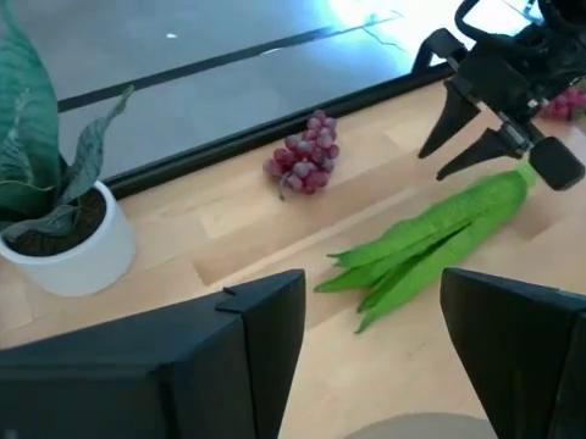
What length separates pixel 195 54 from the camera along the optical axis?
1894mm

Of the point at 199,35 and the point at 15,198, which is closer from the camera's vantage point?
the point at 15,198

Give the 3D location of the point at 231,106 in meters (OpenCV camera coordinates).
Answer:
(-0.252, -0.470, 1.685)

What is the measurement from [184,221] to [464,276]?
0.404m

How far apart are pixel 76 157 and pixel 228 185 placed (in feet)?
0.615

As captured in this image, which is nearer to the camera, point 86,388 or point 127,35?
point 86,388

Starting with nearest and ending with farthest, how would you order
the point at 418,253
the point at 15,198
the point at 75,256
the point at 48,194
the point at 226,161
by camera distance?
the point at 15,198, the point at 48,194, the point at 75,256, the point at 418,253, the point at 226,161

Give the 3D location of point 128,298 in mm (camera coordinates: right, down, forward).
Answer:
(-161, 78, 409)

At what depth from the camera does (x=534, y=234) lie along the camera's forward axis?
1.551 feet

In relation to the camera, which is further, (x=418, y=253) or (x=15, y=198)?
(x=418, y=253)

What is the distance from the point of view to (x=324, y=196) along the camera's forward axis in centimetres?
49.2

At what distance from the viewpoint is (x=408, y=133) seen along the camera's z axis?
1.838ft

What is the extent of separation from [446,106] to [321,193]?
0.604 feet

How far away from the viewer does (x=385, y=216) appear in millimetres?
480

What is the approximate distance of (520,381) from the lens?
0.234ft

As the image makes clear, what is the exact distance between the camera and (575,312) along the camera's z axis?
59mm

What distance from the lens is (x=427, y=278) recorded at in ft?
1.343

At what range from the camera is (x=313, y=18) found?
2016 millimetres

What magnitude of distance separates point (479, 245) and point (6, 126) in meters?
0.476

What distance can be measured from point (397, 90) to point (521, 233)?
281mm

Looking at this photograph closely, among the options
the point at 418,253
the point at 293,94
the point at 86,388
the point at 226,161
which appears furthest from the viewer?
the point at 293,94

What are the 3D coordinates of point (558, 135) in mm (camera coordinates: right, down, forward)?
(413, -131, 573)

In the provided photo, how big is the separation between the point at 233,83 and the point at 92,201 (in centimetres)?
151.2
